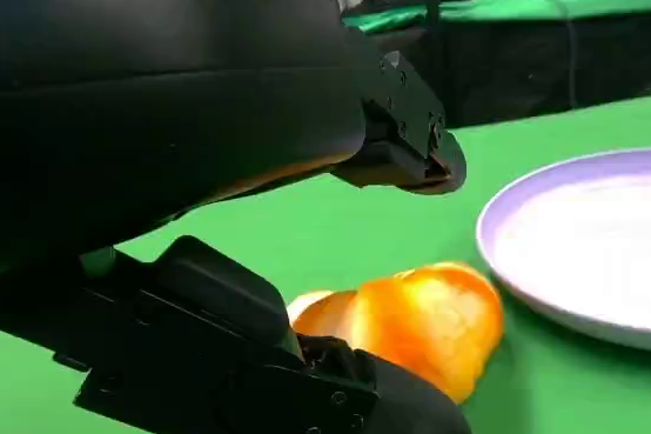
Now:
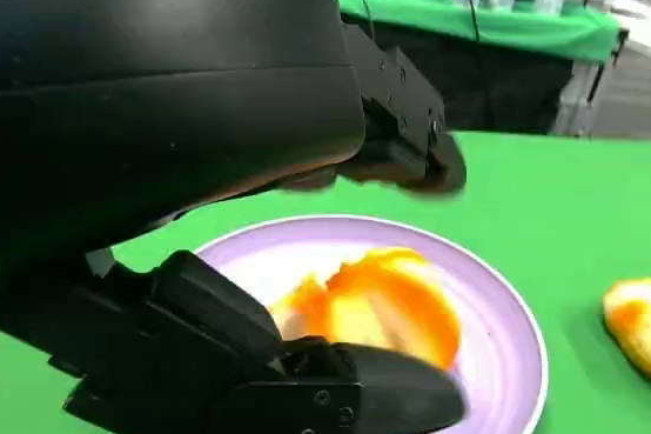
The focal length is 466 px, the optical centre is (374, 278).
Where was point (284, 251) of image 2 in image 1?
[572, 188]
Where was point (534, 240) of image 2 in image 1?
out of view
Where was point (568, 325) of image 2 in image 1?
out of view
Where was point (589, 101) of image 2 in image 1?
out of view
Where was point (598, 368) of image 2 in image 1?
out of view
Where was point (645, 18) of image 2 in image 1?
out of view
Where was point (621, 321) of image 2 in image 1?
out of view
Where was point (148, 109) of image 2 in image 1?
on the gripper
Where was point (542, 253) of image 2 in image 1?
out of view
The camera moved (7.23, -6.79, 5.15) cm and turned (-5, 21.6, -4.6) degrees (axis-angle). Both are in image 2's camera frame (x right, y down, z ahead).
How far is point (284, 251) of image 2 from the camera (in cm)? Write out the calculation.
Match in image 1: (572, 188)
Lens distortion: small
With the camera's turn undone = (572, 188) rotated by (5, -21.6, 4.6) degrees = (395, 162)
Shift in x = 395 - 284 = 111 px
Pixels from centre = 395 - 374 = 21 px
Depth = (focal length × move right - pixels from centre × move ahead) / shift = (466 × 7.23 - 21 × 5.15) / 111 = (3369.18 - 108.15) / 111 = 3261.03 / 111 = 29.4 cm
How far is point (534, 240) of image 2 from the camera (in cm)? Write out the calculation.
Match in image 1: out of view, so can't triangulate
Estimated depth ≈ 35.0 cm
